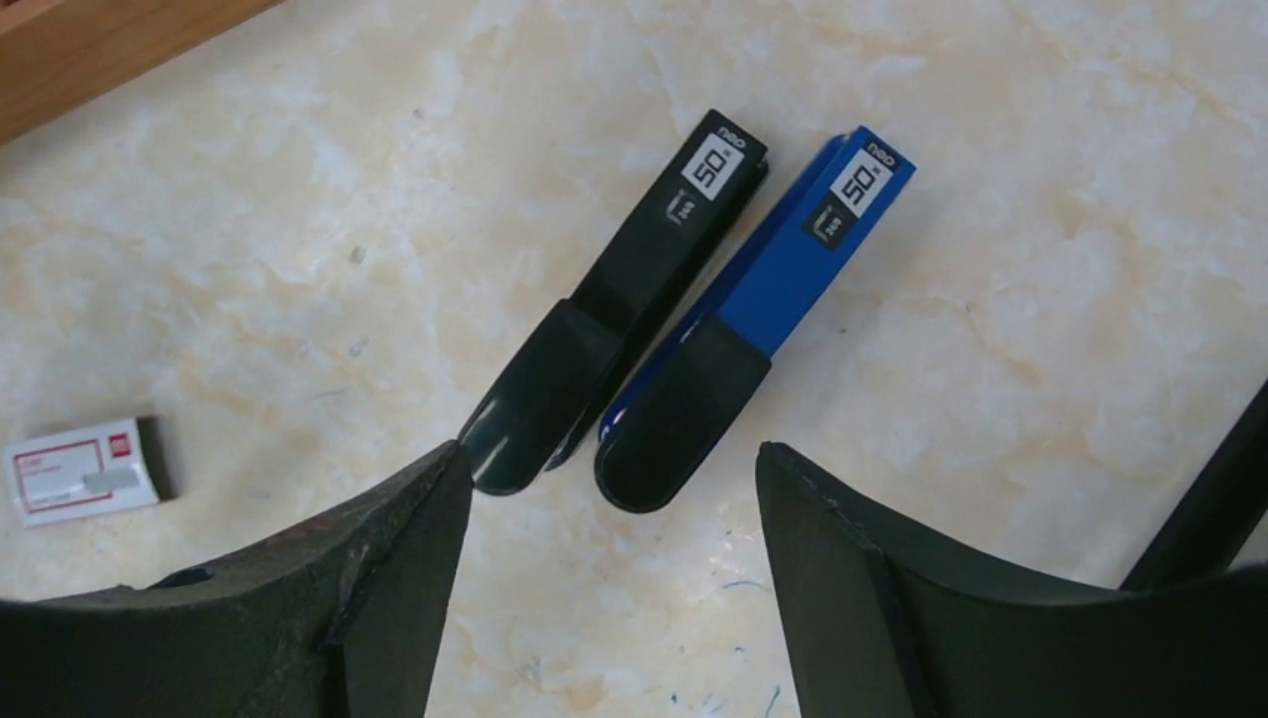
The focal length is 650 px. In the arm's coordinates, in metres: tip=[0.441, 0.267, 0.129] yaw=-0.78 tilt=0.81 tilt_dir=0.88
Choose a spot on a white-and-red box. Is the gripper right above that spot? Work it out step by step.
White-and-red box: at (77, 470)
Where the gripper would land: (634, 423)
Offset right in the picture ≈ -0.249 m
Offset up in the picture ≈ -0.035 m
Picture right, in the arm's axes = (cos(yaw), sin(yaw)) = (cos(-0.78), sin(-0.78)) = (0.711, -0.703)
Picture up, in the arm's axes = (-sin(yaw), cos(yaw)) = (0.703, 0.711)
Move = offset right * picture right + offset up * picture up = -0.249 * (0.711, -0.703) + (-0.035) * (0.703, 0.711) = (-0.202, 0.150) m
Target = tip + move = (0.441, 0.267) + (-0.202, 0.150) = (0.239, 0.417) m
Distance to move = sqrt((-0.202)^2 + 0.150^2) = 0.252 m
Lined up (within 0.02 m)? 0.252 >= 0.02, so no
